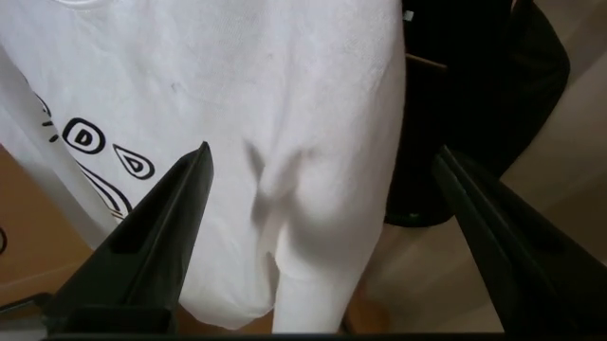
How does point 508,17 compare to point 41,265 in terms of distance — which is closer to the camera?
point 508,17

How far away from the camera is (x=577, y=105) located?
1.390 feet

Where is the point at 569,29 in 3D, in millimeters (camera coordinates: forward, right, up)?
(401, 356, 189)

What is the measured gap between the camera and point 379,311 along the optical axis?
1090 millimetres

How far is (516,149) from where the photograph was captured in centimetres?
44.7

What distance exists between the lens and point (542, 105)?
39.5cm

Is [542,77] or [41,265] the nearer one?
[542,77]

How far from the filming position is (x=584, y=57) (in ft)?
1.300

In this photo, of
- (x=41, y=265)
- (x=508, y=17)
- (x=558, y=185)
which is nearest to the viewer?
(x=508, y=17)

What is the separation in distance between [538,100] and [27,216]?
4.801 feet

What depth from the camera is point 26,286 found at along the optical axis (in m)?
0.945

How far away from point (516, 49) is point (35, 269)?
135.9 cm

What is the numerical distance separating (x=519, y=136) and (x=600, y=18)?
162 millimetres

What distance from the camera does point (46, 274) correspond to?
38.39 inches

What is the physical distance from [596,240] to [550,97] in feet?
0.798

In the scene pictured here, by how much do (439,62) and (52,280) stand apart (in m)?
1.242

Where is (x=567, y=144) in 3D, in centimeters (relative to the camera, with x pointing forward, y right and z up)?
(45.2, 39.9, 4.0)

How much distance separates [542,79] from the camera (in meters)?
0.368

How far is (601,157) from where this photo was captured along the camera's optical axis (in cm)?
41.9

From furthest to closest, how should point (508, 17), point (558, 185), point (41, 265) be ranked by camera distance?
1. point (41, 265)
2. point (558, 185)
3. point (508, 17)

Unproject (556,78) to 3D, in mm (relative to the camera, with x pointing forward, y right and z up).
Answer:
(366, 309, 113)

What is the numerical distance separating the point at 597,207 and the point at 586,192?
2.4cm
